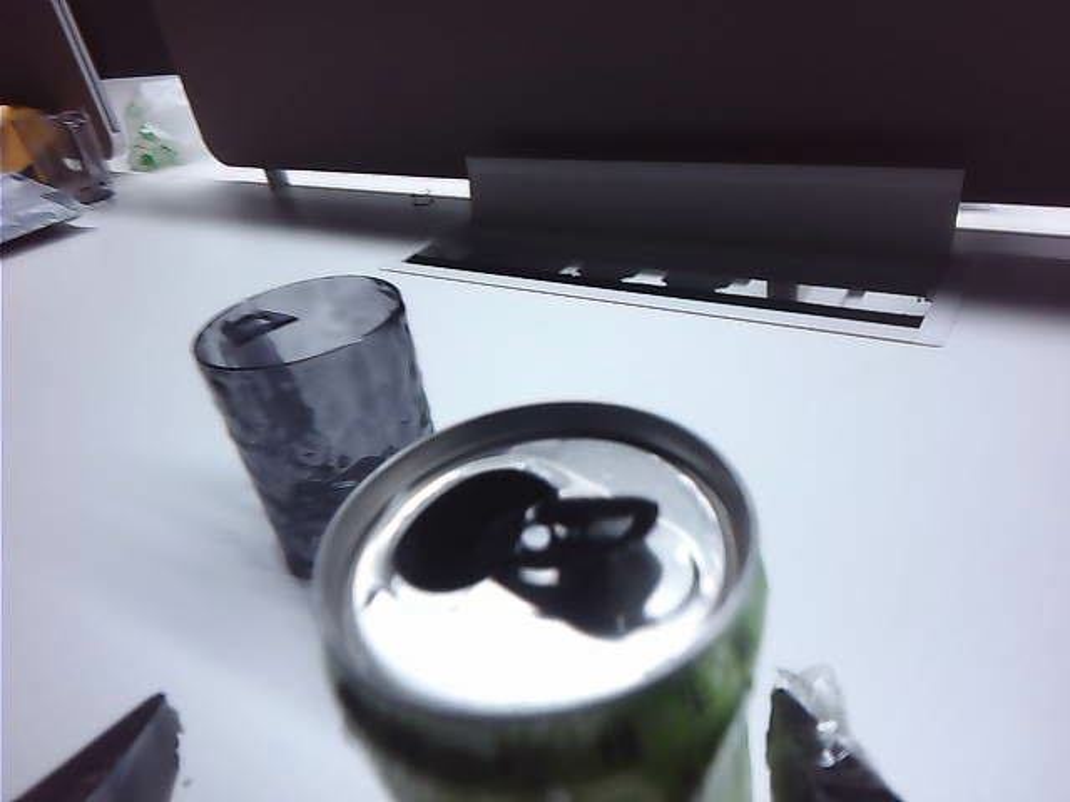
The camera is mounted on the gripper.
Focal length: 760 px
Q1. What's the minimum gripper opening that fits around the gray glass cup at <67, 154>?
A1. 8.2 cm

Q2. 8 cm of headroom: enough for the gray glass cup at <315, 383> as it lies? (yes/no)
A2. no

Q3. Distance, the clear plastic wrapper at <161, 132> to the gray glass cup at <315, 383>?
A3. 93.4 cm

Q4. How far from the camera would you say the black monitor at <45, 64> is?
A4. 96.6 cm

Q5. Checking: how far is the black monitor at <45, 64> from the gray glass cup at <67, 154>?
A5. 17.0 cm

